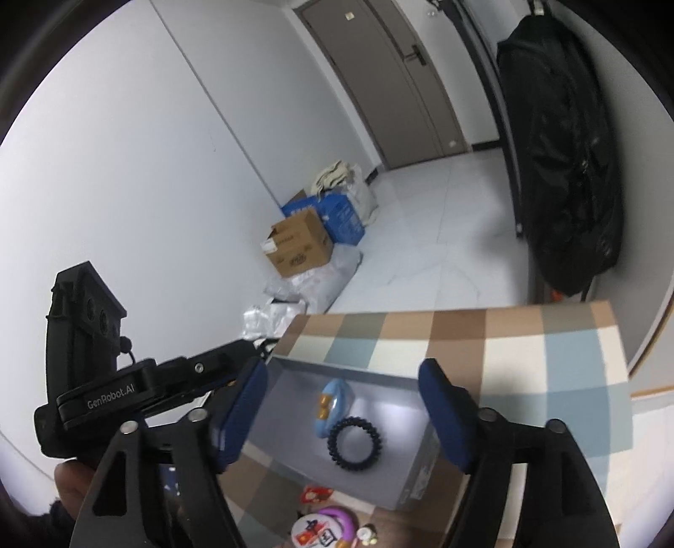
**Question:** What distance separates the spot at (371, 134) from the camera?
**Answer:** Approx. 2.11 m

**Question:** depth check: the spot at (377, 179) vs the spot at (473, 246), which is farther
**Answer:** The spot at (377, 179)

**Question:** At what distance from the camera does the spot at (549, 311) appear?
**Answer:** Approx. 0.21 m

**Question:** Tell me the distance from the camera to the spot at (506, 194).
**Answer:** Approx. 1.14 m

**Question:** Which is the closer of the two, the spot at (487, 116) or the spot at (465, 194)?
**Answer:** The spot at (465, 194)

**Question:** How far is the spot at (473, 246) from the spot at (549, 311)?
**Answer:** Approx. 0.87 m

